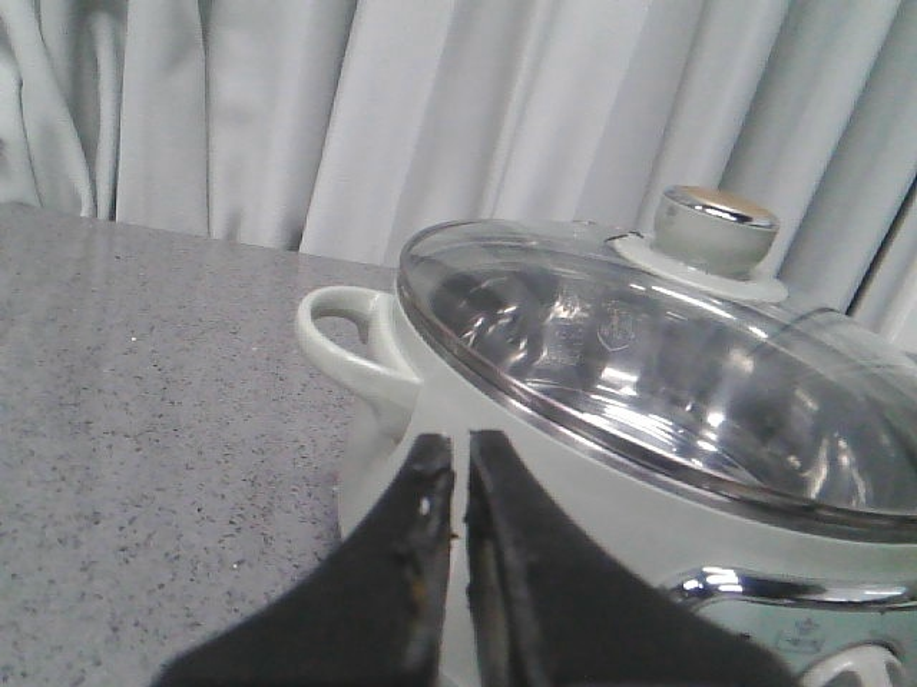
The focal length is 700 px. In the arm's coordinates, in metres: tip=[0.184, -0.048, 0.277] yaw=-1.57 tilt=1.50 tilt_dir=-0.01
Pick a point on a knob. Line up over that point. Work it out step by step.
Knob: pixel (717, 229)
Going straight down, the gripper lands: below the image
Gap right in the image ≈ 0.095 m
Gap up in the image ≈ 0.163 m
Image right, in the arm's axes = (cos(yaw), sin(yaw)) = (cos(-1.57), sin(-1.57)) = (0.001, -1.000)
Image up, in the arm's axes = (-sin(yaw), cos(yaw)) = (1.000, 0.001)
Move = gap right × image right + gap up × image up = 0.095 × (0.001, -1.000) + 0.163 × (1.000, 0.001) = (0.163, -0.095) m
Goal = tip + move = (0.184, -0.048) + (0.163, -0.095) = (0.347, -0.143) m
Length of the move = √(0.163² + (-0.095)²) = 0.189 m
Lined up before moving (within 0.02 m)? 0.189 ≥ 0.02, so no
